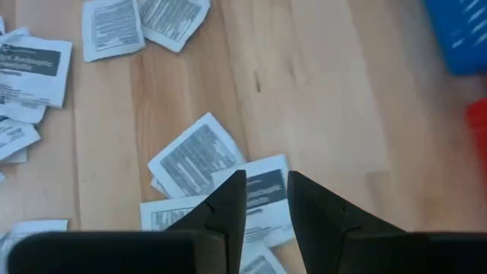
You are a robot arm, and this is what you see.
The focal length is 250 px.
jaw tips to the dark label at column 23, row 59 forward along the tool axis	8.8cm
hand lateral shift for the dark label at column 23, row 59	left: 16.9cm
